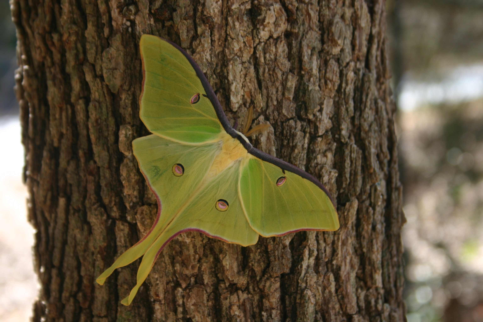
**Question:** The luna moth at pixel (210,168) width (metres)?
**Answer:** Roughly 0.092 metres.

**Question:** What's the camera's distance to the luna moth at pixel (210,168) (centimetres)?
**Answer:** Roughly 18.5 centimetres.

